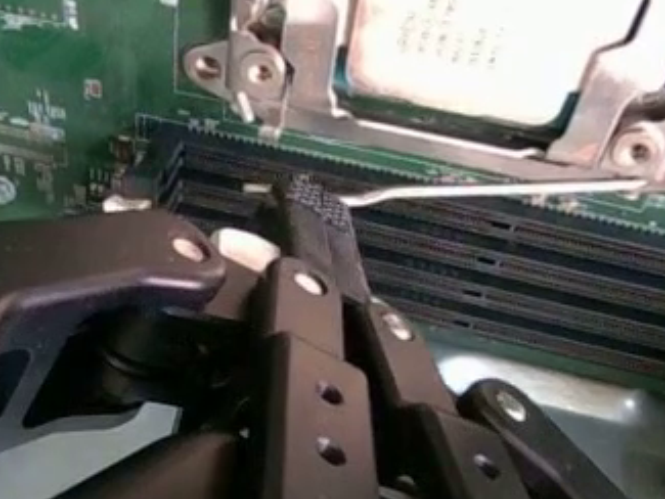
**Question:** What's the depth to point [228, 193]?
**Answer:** 17.7 centimeters

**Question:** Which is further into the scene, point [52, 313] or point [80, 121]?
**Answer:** point [80, 121]

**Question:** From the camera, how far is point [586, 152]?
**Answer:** 15.3 centimeters

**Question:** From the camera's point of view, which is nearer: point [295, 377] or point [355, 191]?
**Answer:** point [295, 377]

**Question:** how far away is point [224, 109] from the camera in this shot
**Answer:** 16.9 centimeters

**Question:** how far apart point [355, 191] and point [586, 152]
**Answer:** 4.5 centimeters

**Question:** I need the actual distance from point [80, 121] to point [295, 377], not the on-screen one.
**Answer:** 10.9 centimeters

